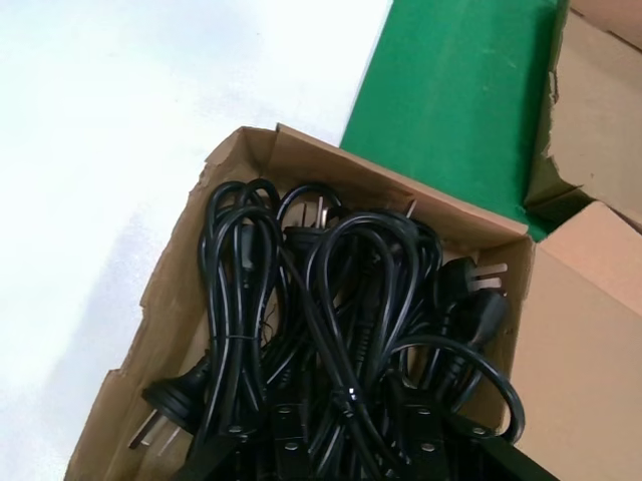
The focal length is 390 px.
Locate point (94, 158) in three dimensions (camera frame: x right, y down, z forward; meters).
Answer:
(-0.149, -0.055, 0.255)

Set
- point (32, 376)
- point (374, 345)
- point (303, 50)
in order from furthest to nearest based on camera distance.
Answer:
point (303, 50) > point (32, 376) > point (374, 345)

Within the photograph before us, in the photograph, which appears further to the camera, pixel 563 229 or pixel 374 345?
pixel 563 229

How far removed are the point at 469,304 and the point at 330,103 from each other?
183 millimetres

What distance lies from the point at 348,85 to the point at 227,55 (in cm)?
9.7

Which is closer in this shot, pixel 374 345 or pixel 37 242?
pixel 374 345

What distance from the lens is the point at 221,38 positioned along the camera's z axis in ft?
0.978

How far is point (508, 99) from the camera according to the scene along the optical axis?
13.87 inches

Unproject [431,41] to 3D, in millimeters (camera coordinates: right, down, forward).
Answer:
(96, -179, 346)

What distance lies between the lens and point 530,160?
0.342 metres

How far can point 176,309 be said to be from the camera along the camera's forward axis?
8.81 inches

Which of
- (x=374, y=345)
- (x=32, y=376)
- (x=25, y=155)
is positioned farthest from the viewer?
(x=25, y=155)

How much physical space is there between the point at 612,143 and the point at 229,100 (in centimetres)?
35.8

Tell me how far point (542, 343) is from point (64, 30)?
1.260ft

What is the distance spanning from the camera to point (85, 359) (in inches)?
9.02

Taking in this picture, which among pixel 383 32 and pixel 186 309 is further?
pixel 383 32

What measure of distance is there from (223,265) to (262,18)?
0.694 ft

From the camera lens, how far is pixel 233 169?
0.836 ft

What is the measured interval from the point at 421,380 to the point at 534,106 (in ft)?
0.898

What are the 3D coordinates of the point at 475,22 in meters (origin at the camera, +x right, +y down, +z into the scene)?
(0.143, -0.207, 0.365)

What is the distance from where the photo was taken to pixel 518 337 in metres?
0.242

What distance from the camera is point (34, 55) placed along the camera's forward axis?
0.853ft

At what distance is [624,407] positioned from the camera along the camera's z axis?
0.280m
